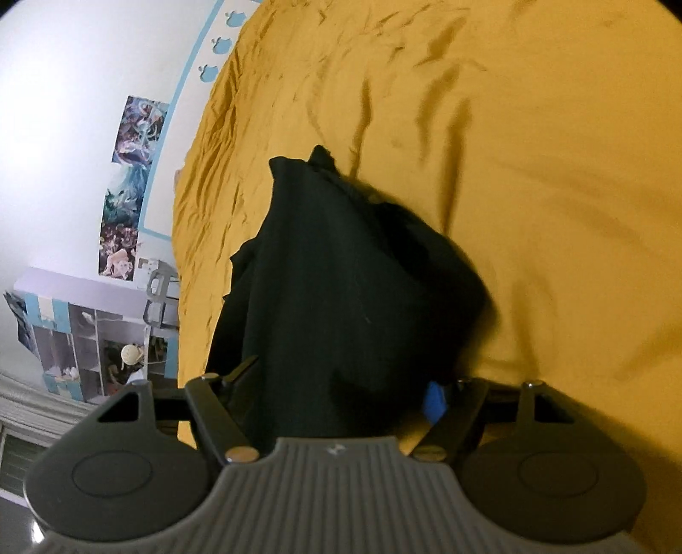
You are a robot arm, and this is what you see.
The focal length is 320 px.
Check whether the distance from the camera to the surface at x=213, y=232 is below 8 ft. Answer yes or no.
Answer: yes
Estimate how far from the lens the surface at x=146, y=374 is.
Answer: 6.6 ft
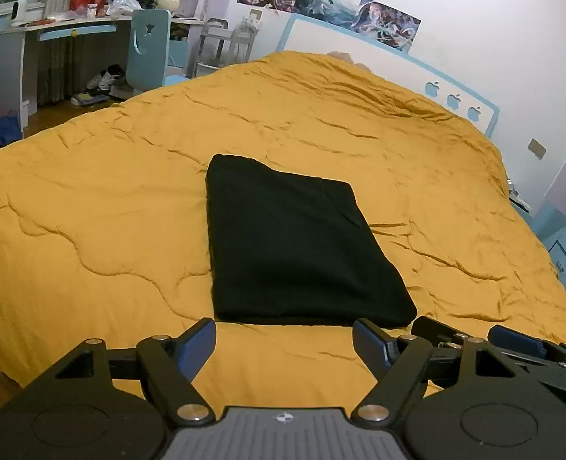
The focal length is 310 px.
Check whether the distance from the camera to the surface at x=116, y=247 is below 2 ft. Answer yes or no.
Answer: yes
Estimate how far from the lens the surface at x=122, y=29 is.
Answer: 5.8 ft
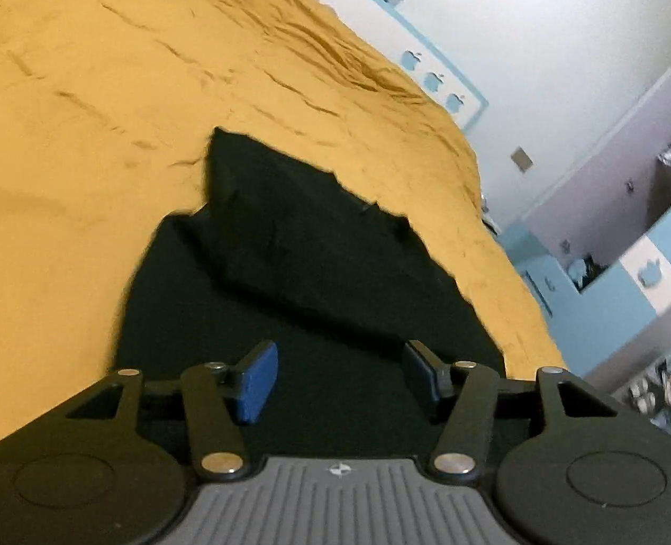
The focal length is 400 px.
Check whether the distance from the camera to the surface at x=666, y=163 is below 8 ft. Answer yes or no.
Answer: yes
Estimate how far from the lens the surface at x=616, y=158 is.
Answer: 5.2 ft
